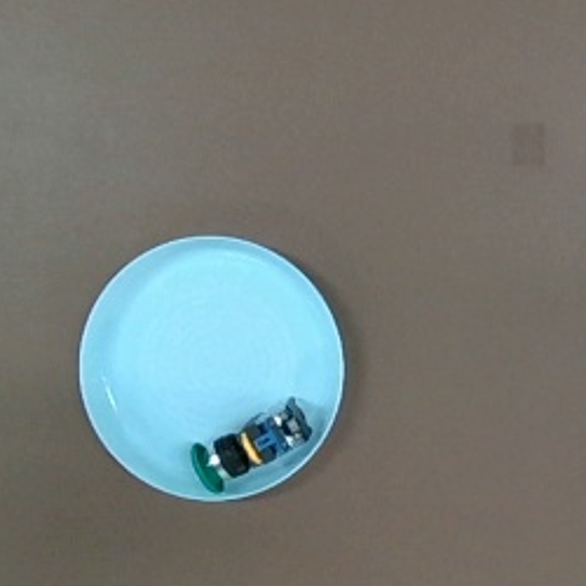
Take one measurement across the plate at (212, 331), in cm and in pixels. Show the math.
Real size ~ 18.4 cm
Edge pixels: (80, 369), (343, 369)
Size in the image = 343 - 80 = 263 px
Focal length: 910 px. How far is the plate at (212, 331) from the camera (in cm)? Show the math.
Depth = focal length * real size / size in the image = 910 * 18.4 / 263 = 63.7 cm
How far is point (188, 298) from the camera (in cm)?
64.3
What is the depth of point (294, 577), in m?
0.652
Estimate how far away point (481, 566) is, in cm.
65.0
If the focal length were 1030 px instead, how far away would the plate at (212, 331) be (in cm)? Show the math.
Depth = focal length * real size / size in the image = 1030 * 18.4 / 263 = 72.1 cm
